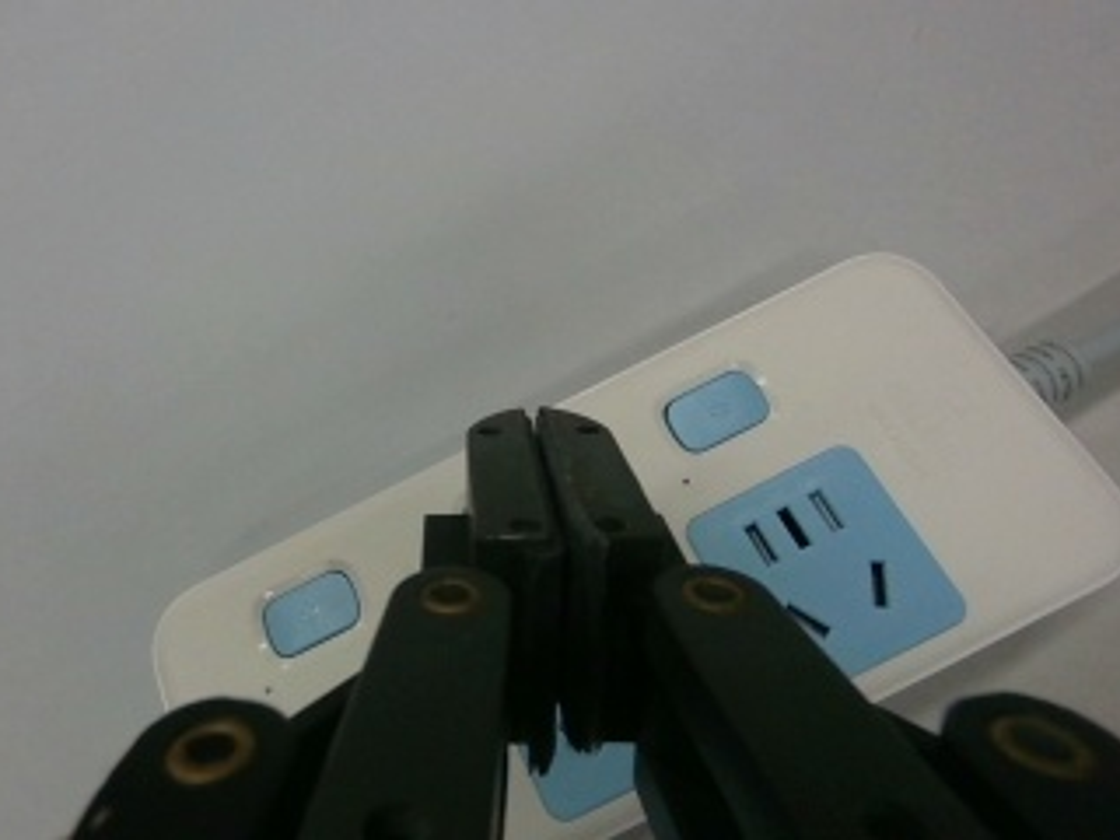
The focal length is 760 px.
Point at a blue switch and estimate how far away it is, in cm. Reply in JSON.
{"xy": [715, 411], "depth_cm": 14.3}
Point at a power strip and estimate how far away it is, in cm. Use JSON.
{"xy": [862, 467], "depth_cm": 13.5}
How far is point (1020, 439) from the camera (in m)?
0.132
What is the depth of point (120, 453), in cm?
19.3
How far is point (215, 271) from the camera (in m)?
0.210
